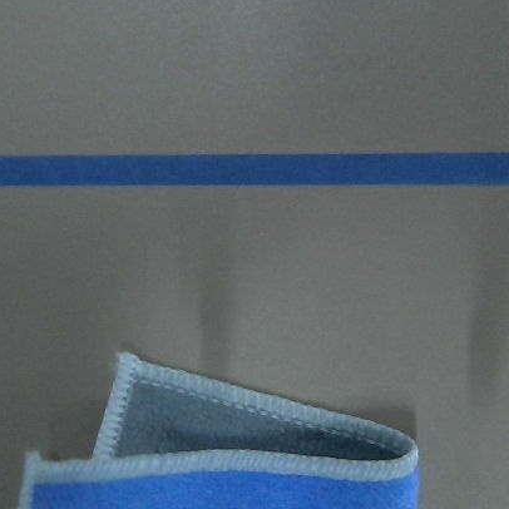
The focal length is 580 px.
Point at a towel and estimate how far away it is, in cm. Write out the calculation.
Location: (204, 461)
Edge pixels: (94, 451), (416, 451)
Size in pixels = 416 - 94 = 322 px
True size ≈ 10.3 cm
Distance from the camera = focal length * true size / size in pixels = 580 * 10.3 / 322 = 18.6 cm
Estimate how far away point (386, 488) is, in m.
0.178
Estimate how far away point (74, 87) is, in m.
0.192
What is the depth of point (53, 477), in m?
0.182
